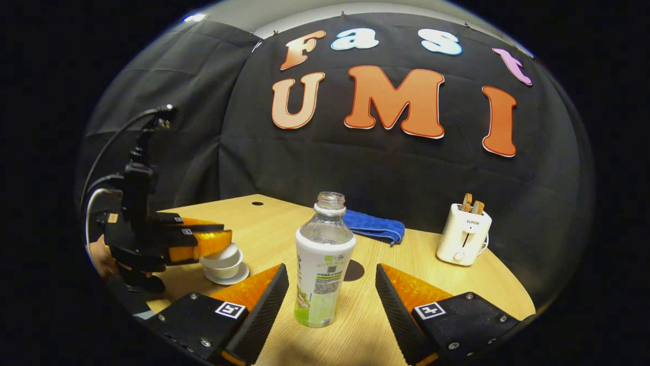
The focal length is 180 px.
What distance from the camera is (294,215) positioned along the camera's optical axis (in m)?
0.623

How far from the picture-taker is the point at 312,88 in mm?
630

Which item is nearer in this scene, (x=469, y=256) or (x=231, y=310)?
(x=231, y=310)

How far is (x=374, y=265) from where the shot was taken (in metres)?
0.346

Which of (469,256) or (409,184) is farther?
(409,184)

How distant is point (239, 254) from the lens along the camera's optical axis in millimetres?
238

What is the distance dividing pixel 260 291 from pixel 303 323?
0.470 ft

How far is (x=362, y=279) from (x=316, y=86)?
0.745 m

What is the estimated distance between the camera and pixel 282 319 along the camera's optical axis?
16.9cm

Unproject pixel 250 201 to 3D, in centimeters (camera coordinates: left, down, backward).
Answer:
(33.2, 9.1, -72.8)

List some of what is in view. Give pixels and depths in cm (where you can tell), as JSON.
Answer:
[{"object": "wooden table", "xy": [357, 340]}, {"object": "white teacup", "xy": [224, 267], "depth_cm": 20.7}, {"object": "water bottle", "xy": [323, 264]}]

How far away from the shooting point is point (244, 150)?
2.763ft

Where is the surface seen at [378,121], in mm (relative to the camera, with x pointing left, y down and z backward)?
(-176, -233, -533)

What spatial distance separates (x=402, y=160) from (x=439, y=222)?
27.9cm

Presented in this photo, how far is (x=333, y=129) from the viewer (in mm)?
614

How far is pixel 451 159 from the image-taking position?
443 millimetres

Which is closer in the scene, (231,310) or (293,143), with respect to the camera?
(231,310)

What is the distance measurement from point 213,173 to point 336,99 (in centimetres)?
77.0
